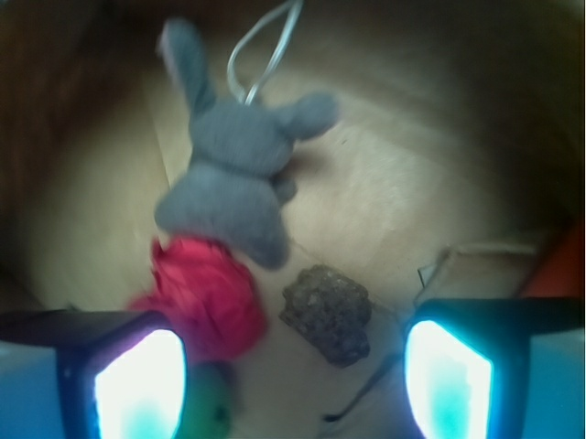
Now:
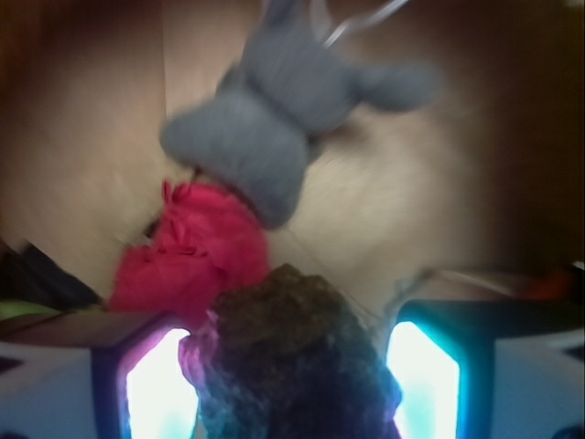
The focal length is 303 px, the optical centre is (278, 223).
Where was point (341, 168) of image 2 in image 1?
[328, 175]
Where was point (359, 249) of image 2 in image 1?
[368, 245]
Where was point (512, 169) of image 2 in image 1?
[496, 129]
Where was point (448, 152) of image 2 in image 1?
[425, 132]
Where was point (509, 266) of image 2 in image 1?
[529, 224]
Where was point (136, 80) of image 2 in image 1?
[137, 150]
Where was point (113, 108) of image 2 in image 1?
[122, 177]
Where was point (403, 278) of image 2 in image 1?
[421, 264]
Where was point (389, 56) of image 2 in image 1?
[342, 66]
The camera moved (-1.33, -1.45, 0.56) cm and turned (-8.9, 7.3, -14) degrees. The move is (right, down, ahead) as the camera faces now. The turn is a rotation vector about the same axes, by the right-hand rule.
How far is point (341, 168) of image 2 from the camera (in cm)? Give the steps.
Match in image 1: (328, 175)
Lens distortion: small
Without the rotation = (328, 175) rotated by (8.9, -7.3, 14) degrees = (306, 136)
Disparity in x = 306 - 341 = -35 px
Pixels from centre = 306 - 278 = 28 px
Depth = (focal length * move right - pixels from centre * move ahead) / disparity = (303 * (-1.33) - 28 * 0.56) / (-35) = (-402.99 - 15.68) / (-35) = -418.67 / (-35) = 12.0 cm
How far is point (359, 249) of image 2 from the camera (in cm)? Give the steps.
Match in image 1: (368, 245)
Lens distortion: small
Without the rotation = (368, 245) rotated by (8.9, -7.3, 14) degrees = (325, 214)
Disparity in y = 214 - 249 = -35 px
Pixels from centre = 214 - 223 = -9 px
Depth = (focal length * move down - pixels from centre * move ahead) / disparity = (303 * (-1.45) - (-9) * 0.56) / (-35) = (-439.35 - (-5.04)) / (-35) = -434.31 / (-35) = 12.4 cm
